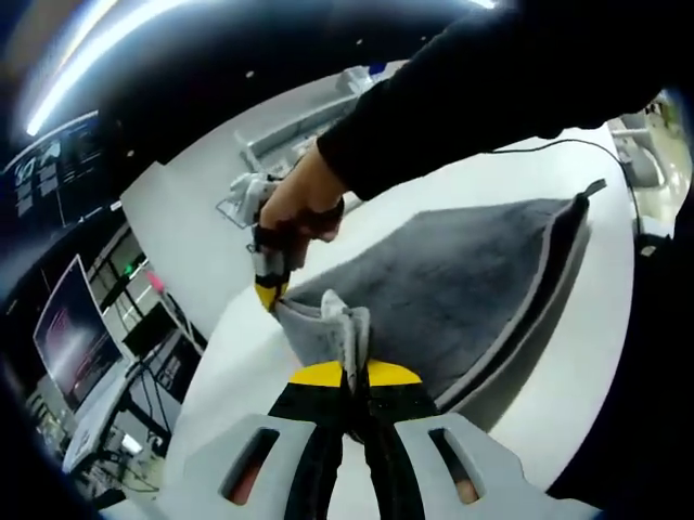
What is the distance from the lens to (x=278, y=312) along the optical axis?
29.8 centimetres

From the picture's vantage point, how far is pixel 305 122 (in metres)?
2.283

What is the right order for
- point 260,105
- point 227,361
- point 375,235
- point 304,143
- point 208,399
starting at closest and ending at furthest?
point 208,399
point 227,361
point 375,235
point 304,143
point 260,105

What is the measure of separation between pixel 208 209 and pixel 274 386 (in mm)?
2765

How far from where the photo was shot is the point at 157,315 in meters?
2.009

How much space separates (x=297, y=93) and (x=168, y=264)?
2877 mm

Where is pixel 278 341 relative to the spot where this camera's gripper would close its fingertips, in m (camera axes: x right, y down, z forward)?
(-0.112, 0.080, 0.208)

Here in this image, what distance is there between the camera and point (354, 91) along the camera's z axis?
87.35 inches

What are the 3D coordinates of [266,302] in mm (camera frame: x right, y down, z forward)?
(-119, 61, 303)

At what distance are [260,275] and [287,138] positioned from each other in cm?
274.9

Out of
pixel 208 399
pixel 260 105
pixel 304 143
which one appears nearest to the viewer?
pixel 208 399

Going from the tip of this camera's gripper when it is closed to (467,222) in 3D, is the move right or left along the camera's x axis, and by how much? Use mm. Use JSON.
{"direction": "right", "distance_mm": 170}

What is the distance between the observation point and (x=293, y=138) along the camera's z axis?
257.4cm

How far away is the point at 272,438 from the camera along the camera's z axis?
5.5cm

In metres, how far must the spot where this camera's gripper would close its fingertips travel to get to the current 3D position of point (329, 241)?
0.179

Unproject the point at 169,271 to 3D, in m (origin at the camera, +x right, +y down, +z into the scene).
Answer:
(-2.181, 0.147, 2.125)

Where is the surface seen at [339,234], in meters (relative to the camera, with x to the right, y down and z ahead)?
(-0.040, -0.091, 0.841)

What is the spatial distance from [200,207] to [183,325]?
1411 mm

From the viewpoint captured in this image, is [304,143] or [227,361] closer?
[227,361]

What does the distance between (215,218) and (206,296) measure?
947 mm

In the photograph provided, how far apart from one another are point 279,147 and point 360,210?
6.909 feet

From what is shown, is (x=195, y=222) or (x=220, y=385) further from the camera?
(x=195, y=222)

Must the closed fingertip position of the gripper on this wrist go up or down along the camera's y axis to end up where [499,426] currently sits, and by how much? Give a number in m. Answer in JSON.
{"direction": "down", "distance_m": 0.037}

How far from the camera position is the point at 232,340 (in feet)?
1.541

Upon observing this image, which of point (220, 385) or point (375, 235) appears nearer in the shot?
point (220, 385)

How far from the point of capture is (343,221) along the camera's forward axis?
107.2cm

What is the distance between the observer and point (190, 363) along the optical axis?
181.4 centimetres
